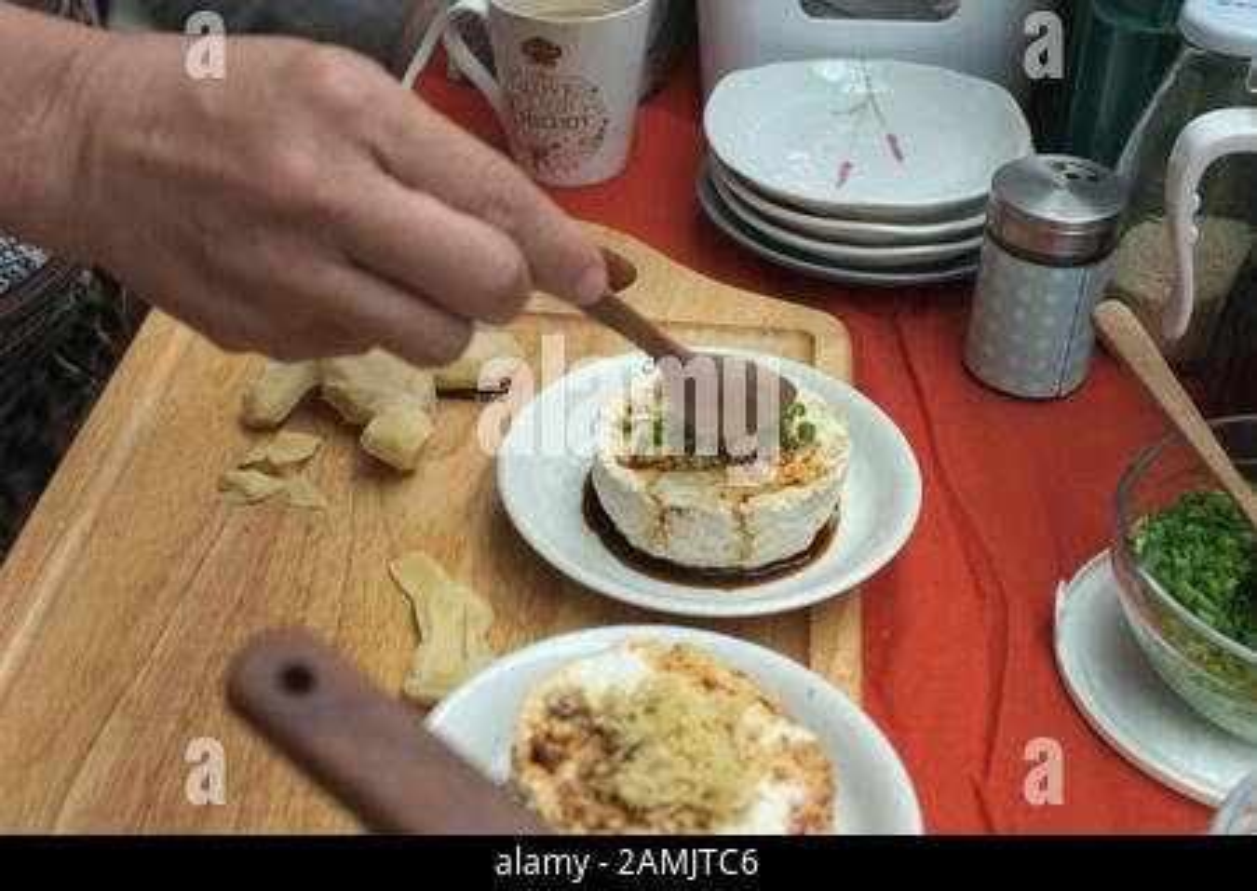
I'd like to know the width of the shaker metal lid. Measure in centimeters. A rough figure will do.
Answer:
Approx. 5 cm.
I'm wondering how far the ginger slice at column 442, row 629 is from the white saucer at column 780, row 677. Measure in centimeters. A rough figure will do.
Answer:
Approx. 12 cm.
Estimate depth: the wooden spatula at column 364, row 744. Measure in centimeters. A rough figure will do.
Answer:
Approx. 49 cm.
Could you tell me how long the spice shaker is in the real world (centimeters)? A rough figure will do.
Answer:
Approx. 9 cm.
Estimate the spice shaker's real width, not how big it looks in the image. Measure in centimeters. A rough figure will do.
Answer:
Approx. 5 cm.
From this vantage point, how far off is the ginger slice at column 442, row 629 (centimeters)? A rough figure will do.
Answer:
Approx. 71 cm.
